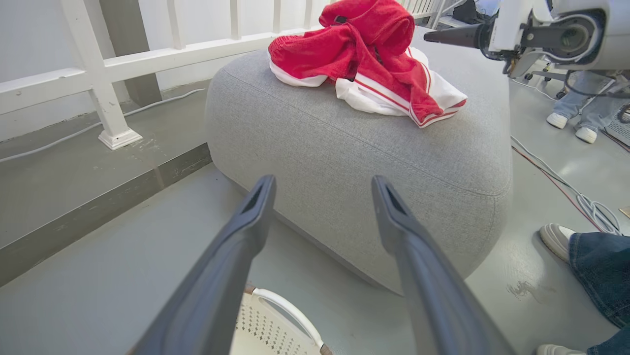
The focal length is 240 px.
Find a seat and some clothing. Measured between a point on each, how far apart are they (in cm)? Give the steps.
Seat: pixel (369, 158), depth: about 32.5 cm
Clothing: pixel (373, 64), depth: about 33.0 cm
Offset in the image plane: about 13.0 cm
Depth offset = 33.0 - 32.5 = 0.5 cm
Total distance = sqrt(offset in the image plane^2 + depth offset^2) = sqrt(13.0^2 + 0.5^2) = 13.0 cm
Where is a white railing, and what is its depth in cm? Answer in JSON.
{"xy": [112, 64], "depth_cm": 49.6}
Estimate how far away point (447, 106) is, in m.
0.35
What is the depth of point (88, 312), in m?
0.38
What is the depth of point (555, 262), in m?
0.64
